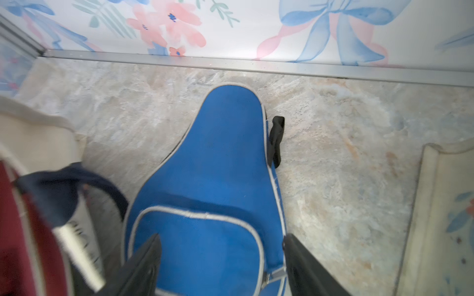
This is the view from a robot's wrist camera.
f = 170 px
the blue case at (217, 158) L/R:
Left.
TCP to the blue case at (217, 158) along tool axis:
9.9 cm.
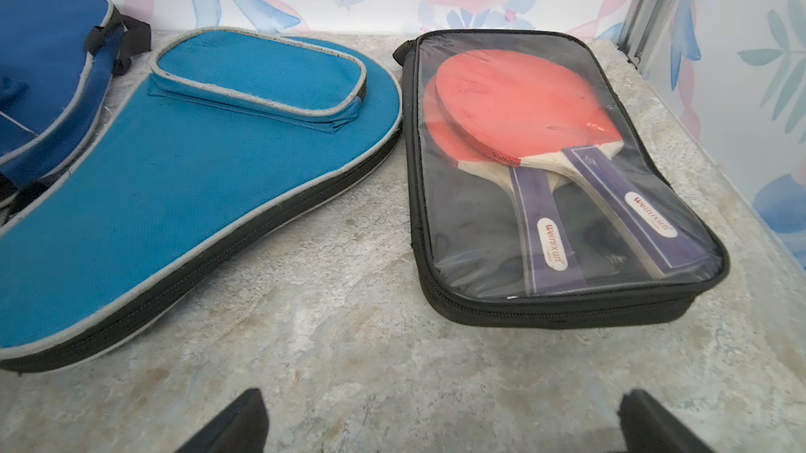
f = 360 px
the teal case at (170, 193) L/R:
Left.
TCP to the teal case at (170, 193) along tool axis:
12.9 cm.
